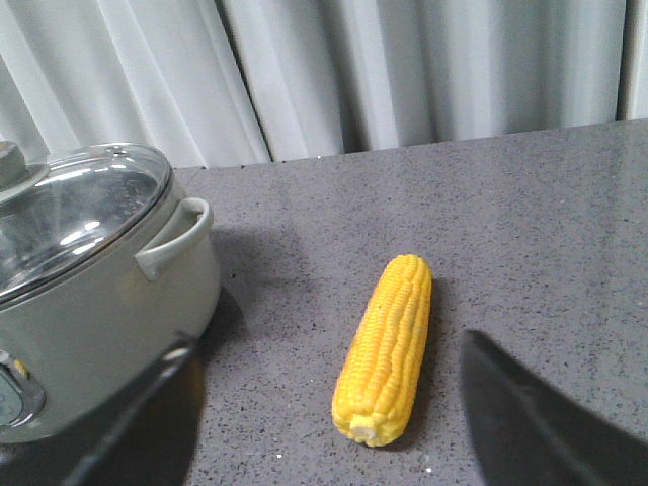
The in-plane displacement between the gripper axis and the corn at pixel (375,394) amounts to 0.029 m to the right and 0.123 m down.
The along-axis distance from the fingertips to the corn at pixel (375,394) works out to 0.143 m.
